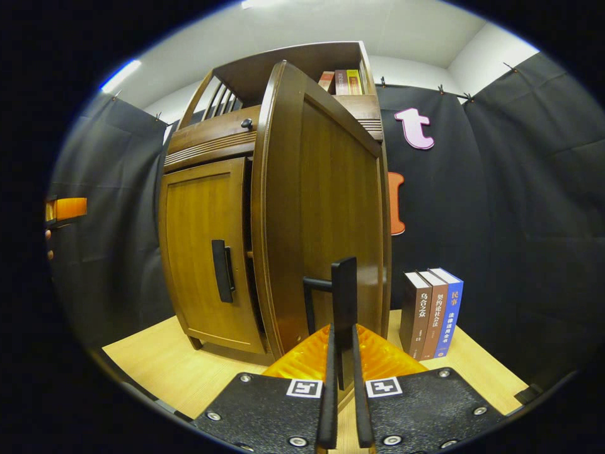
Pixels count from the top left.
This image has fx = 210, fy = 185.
Judging by depth only, is the point at column 431, row 109 nearer to the viewer than the shoe cabinet at column 208, row 144? True or false?
Answer:
false
Estimate the distance that separates the shoe cabinet at column 208, row 144 and the point at column 163, row 239. In inches, please. No need to be exact.
Answer:
approximately 12 inches
Need the farther of the point at column 273, row 253 and the point at column 163, row 239 from the camera.
Answer:
the point at column 163, row 239
How far is the point at column 236, row 188 from where the picture was taken? In inches, please. No need to be exact.
Answer:
approximately 16 inches
Estimate, in the real 3D scene, the distance from the point at column 431, row 109 to the point at column 483, row 301. In inches, please. No need to be exact.
Answer:
approximately 48 inches
Which has the larger distance to the camera, the point at column 467, row 200 or the point at column 254, row 372?
Answer:
the point at column 467, row 200
distance from camera to the point at column 483, row 301? In inches, please. No need to be exact.
Answer:
approximately 25 inches
